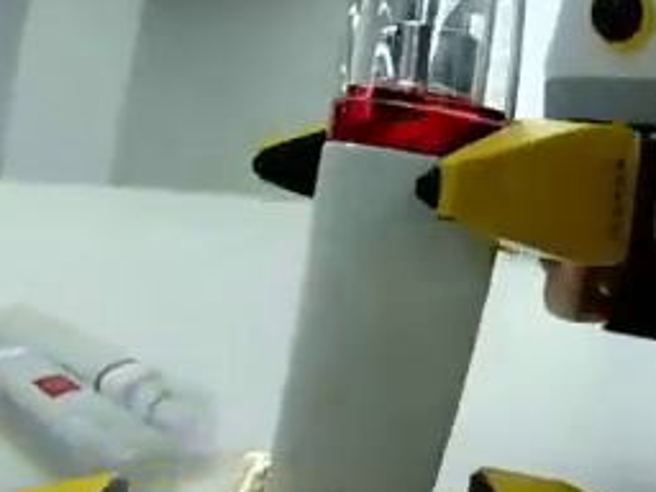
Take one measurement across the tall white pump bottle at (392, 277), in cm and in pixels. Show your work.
Real size ≈ 3.6 cm
Opposite edges: (308, 263), (485, 293)
Size in the image = √((485 - 308)² + (293 - 263)²) = 180 px
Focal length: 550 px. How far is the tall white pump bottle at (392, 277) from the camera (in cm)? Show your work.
Distance = focal length · real size / size in the image = 550 · 3.6 / 180 = 11.0 cm
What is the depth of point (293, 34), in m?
3.05
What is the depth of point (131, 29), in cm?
282.1
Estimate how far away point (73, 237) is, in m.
0.59
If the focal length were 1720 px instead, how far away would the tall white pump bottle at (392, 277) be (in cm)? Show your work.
Distance = focal length · real size / size in the image = 1720 · 3.6 / 180 = 34.4 cm
